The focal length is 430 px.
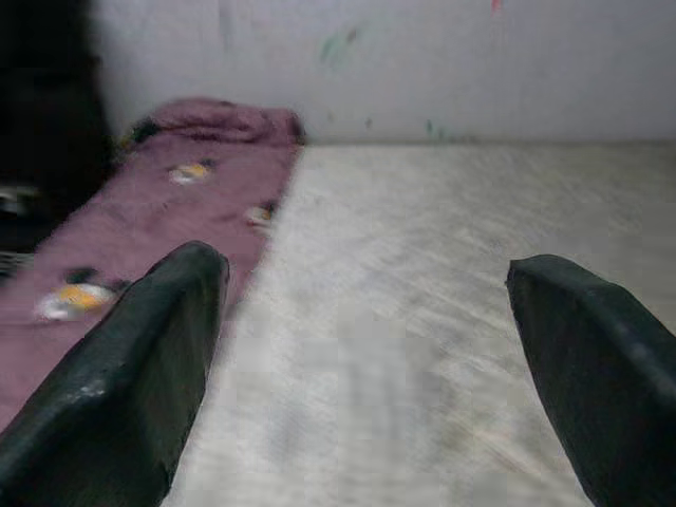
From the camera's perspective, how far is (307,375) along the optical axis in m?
0.578

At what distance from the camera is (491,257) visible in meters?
0.802

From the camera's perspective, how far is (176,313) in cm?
7.0

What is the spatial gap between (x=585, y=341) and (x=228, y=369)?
1.870 ft

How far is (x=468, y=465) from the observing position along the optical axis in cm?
46.9

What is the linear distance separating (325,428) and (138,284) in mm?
484

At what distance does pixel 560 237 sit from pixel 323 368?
0.567 meters

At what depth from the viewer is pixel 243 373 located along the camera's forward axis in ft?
1.912

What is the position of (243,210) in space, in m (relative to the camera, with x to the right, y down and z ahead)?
(-0.201, -0.081, 0.909)

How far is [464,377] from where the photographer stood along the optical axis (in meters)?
0.569

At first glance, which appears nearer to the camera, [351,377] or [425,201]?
[351,377]

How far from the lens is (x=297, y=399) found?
546 millimetres

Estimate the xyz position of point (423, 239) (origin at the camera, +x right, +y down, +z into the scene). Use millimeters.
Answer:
(168, -19, 856)

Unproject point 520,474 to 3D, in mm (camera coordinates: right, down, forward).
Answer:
(195, 242, 459)

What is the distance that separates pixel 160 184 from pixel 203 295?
1.042 metres

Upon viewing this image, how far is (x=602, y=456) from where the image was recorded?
70mm

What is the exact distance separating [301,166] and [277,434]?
81.4cm

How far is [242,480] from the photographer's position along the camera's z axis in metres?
0.460

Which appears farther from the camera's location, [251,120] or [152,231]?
[251,120]

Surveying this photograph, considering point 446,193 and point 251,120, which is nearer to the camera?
point 446,193

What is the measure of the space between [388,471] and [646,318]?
1.509 ft

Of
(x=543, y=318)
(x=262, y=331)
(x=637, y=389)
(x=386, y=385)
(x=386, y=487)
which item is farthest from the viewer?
(x=262, y=331)

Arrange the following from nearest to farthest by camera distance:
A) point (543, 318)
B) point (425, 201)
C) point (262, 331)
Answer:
point (543, 318), point (262, 331), point (425, 201)
